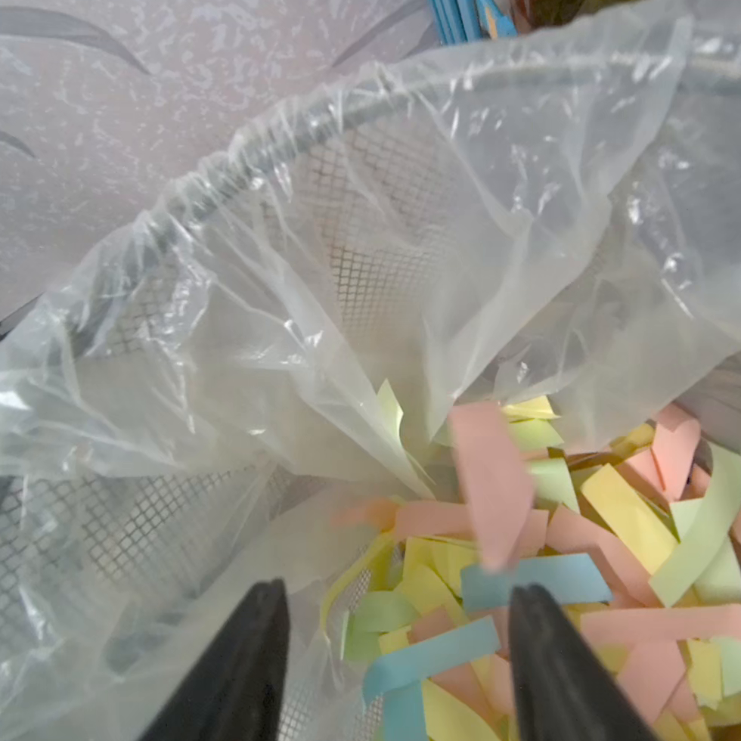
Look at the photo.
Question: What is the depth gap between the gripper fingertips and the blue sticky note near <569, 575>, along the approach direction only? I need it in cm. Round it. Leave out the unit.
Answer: 10

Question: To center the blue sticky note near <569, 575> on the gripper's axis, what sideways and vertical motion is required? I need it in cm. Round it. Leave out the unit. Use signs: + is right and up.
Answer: (8, -12)

